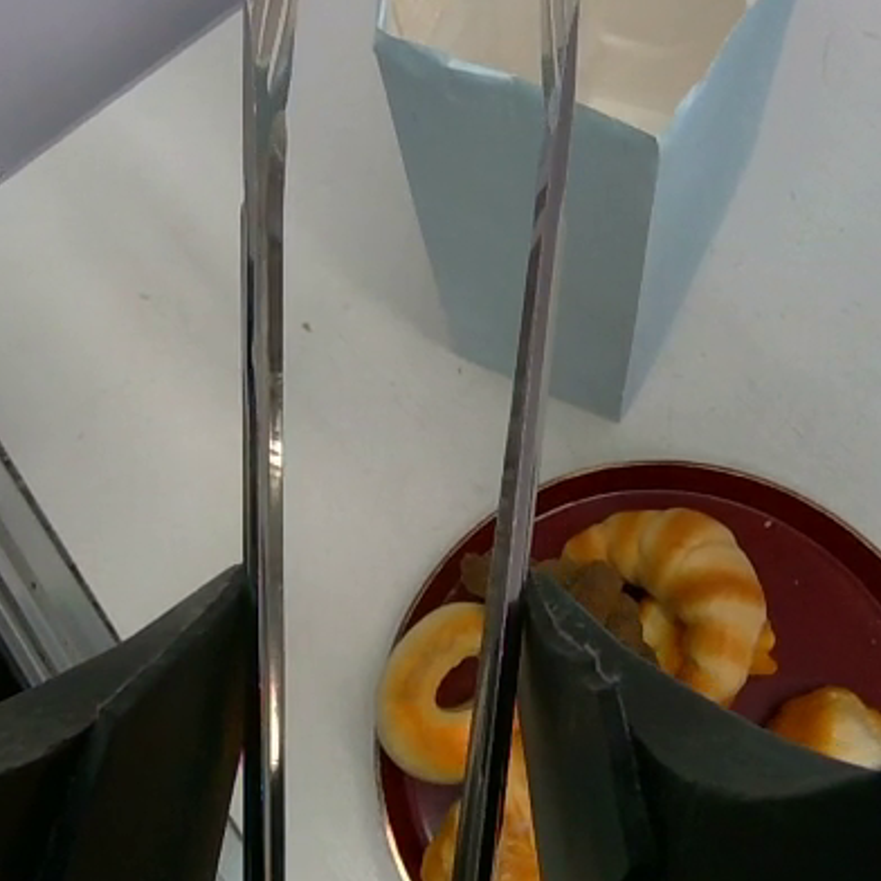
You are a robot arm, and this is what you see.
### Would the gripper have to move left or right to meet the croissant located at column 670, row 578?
right

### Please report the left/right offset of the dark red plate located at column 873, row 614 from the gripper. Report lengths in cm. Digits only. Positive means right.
+24.8

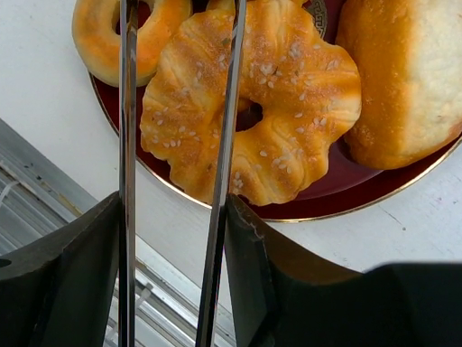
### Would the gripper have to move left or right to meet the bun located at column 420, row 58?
right

